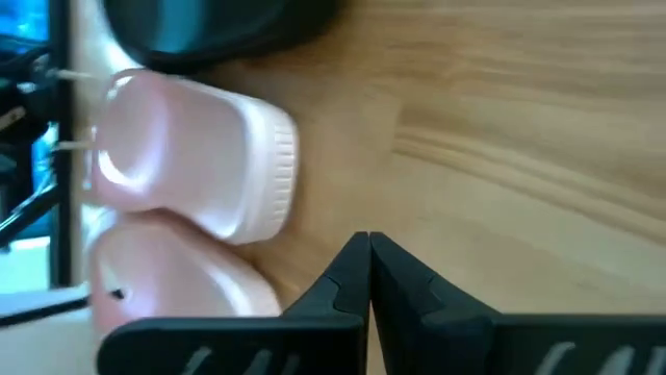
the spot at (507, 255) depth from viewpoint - 114 millimeters
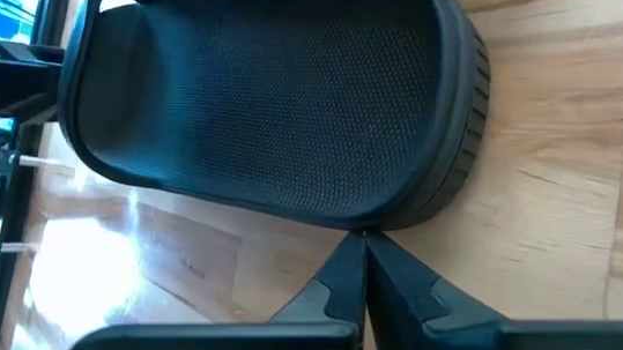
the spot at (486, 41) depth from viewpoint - 109 millimeters
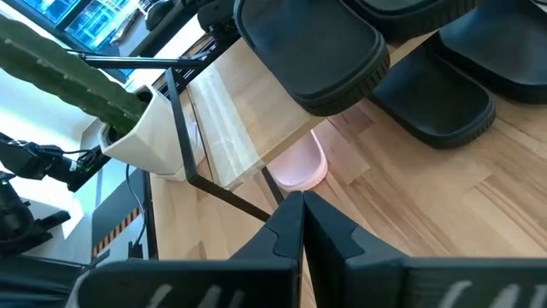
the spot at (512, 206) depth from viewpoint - 250 millimeters
